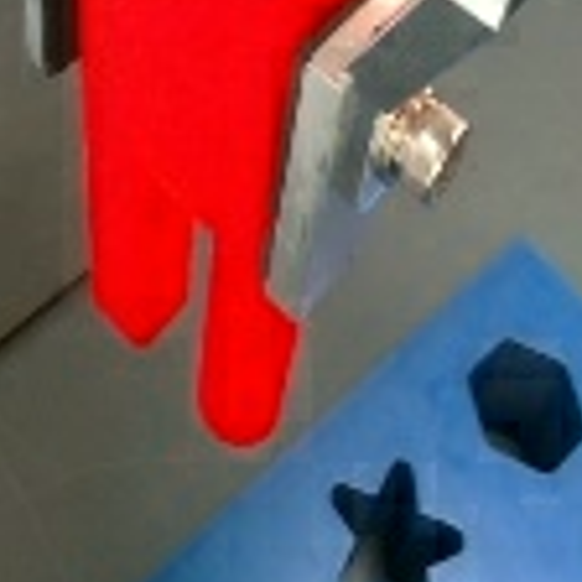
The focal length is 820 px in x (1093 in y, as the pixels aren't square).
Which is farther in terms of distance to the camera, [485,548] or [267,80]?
[485,548]

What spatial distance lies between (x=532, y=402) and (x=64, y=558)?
19.6 centimetres

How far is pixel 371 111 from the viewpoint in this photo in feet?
0.363

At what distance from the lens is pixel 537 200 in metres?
0.441

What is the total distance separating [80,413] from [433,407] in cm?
14.8

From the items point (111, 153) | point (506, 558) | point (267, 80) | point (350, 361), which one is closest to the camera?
point (267, 80)

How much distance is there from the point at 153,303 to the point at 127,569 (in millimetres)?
163

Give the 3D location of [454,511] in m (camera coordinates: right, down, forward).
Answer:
(0.056, 0.058, 0.301)

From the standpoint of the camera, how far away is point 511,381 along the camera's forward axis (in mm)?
350

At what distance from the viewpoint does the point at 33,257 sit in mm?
362

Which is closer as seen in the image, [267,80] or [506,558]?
[267,80]

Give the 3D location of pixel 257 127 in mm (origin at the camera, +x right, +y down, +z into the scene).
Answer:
(-6, -19, 129)

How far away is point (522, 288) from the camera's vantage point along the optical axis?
1.145 ft

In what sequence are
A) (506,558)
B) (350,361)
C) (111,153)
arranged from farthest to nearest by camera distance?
(350,361), (506,558), (111,153)

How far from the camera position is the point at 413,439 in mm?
311

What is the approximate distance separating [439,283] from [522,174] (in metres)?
0.074

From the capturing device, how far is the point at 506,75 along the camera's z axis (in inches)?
18.87

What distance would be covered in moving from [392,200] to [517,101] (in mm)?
92

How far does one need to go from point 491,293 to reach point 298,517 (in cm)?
11.0

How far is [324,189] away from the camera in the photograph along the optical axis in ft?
0.385

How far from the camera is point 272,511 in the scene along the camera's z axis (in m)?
0.290

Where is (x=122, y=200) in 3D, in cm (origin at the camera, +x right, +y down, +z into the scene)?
(-3.5, -1.4, 16.8)
